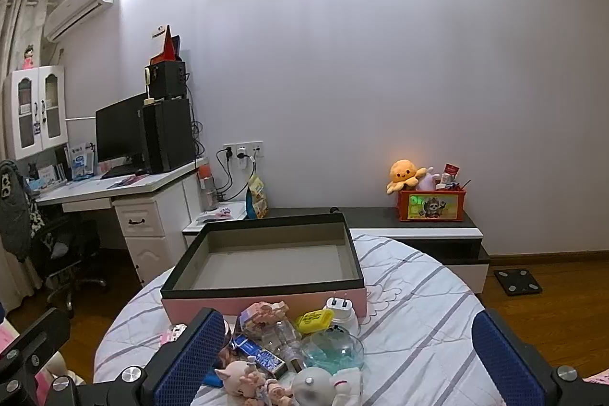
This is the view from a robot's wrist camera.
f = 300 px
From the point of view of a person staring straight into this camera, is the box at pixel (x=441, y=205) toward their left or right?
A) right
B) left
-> B
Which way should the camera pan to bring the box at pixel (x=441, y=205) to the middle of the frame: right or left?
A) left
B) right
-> B
